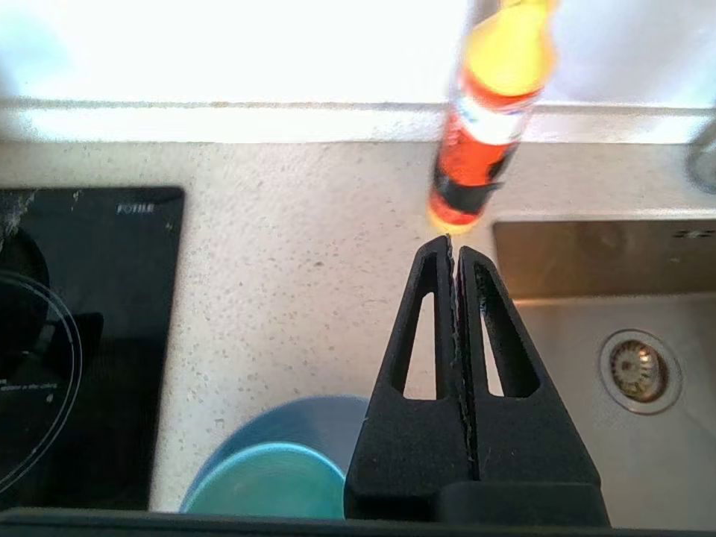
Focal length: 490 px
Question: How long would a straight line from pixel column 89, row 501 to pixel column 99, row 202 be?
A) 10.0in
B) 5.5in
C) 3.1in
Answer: A)

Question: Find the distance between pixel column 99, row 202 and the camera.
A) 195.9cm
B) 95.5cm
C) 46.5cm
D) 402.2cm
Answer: C)

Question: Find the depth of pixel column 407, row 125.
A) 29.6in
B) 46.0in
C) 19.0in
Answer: C)

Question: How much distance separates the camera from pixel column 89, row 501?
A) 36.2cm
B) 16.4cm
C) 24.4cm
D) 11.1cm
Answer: A)

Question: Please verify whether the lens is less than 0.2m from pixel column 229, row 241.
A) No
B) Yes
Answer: A)

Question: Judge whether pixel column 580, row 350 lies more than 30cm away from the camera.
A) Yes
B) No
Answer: A)

